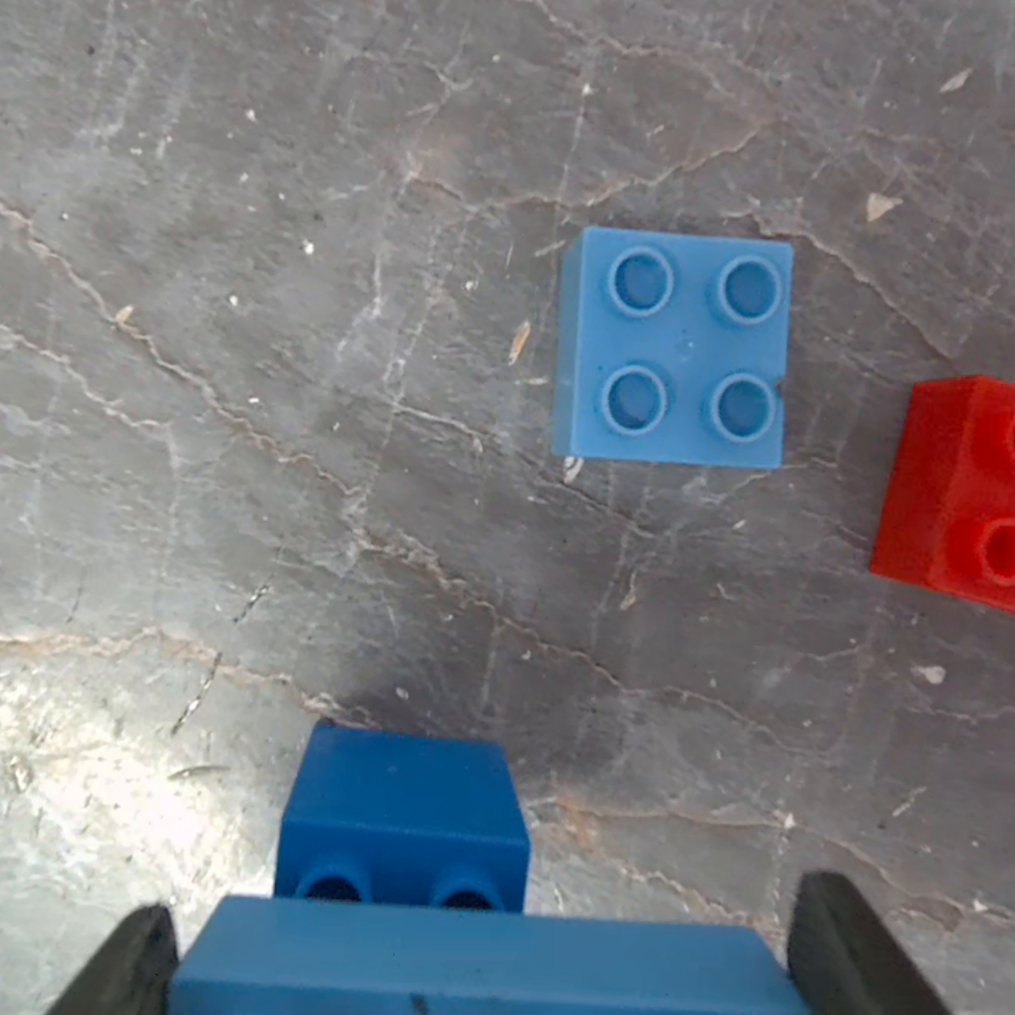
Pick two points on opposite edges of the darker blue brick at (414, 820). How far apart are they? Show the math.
Real span ≈ 3.2 cm
Endpoints: (286, 808), (528, 831)
Span in pixels = √((528 − 286)² + (831 − 808)²) = 243 px
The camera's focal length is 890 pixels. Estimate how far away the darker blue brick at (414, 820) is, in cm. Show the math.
Depth = focal length × real span ÷ span in pixels = 890 × 3.2 ÷ 243 = 11.7 cm
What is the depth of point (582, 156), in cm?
15.0
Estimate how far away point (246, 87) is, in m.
0.147
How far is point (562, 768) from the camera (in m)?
0.151
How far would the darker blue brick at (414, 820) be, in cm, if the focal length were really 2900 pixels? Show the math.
Depth = focal length × real span ÷ span in pixels = 2900 × 3.2 ÷ 243 = 38.2 cm
